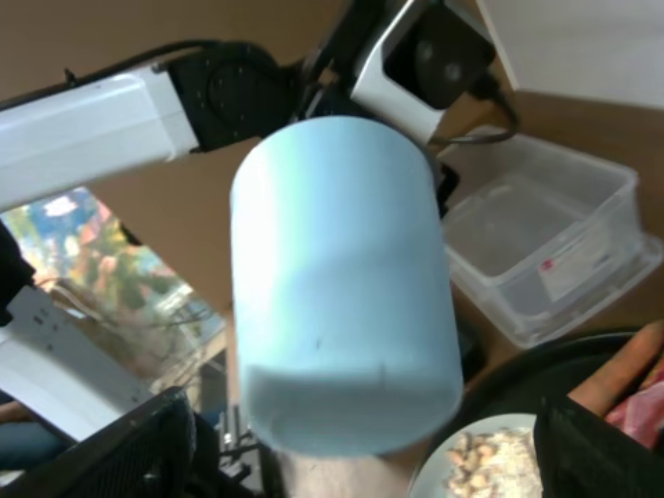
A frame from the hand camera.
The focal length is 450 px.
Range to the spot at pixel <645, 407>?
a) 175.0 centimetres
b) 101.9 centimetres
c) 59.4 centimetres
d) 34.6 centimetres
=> d) 34.6 centimetres
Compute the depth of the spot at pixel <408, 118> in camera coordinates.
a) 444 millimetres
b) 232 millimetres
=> b) 232 millimetres
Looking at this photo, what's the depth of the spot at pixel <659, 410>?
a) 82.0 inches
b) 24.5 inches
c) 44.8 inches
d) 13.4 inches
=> d) 13.4 inches
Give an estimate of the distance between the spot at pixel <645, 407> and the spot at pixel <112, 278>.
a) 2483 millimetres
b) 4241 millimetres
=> a) 2483 millimetres
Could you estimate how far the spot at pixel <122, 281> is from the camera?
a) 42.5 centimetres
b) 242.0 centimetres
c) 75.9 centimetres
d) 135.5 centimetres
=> b) 242.0 centimetres
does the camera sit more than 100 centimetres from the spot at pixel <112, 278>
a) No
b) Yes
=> b) Yes
